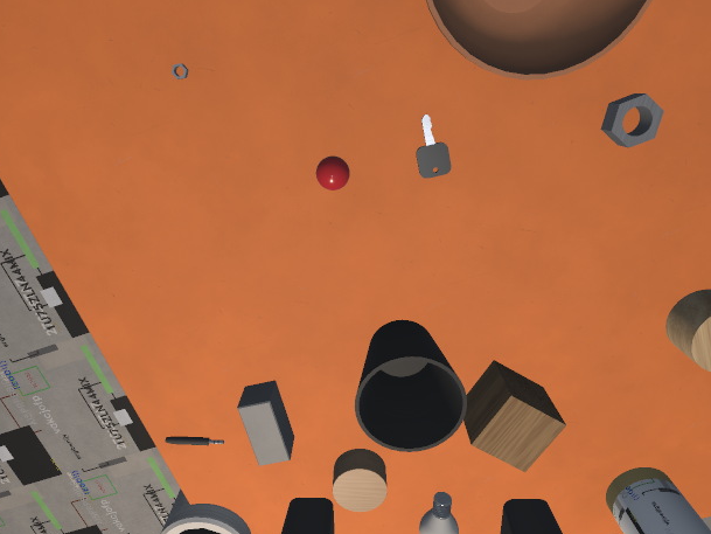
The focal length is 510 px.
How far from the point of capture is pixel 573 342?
43.5 centimetres

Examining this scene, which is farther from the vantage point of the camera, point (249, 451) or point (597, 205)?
point (249, 451)

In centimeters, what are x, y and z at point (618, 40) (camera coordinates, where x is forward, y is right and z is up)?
(30.0, 15.5, 13.4)

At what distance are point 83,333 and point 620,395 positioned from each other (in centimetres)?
116.2

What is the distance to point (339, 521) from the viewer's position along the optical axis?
50.4cm

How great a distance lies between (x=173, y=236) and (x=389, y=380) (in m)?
0.215

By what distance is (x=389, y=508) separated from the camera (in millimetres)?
499

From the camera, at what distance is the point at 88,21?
13.88 inches

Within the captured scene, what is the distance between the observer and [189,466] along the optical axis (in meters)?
0.482

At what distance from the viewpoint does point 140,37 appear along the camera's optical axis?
0.356 m

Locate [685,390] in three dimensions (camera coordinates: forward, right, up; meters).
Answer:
(0.451, 0.294, -0.110)

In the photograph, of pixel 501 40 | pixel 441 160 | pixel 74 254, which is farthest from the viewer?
pixel 74 254

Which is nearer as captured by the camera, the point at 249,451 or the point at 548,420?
the point at 548,420

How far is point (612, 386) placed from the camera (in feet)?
1.475

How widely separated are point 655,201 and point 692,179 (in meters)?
0.030

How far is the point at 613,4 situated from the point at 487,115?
0.100 meters

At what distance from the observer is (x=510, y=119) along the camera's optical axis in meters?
0.373

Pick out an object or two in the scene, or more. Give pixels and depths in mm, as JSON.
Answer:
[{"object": "nut", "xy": [185, 69], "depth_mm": 358}, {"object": "cup", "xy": [408, 390], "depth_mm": 427}, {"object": "ball", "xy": [333, 173], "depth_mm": 363}, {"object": "block", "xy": [510, 417], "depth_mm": 397}, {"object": "key", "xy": [432, 154], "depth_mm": 379}, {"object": "cylinder", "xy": [360, 480], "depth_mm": 453}]
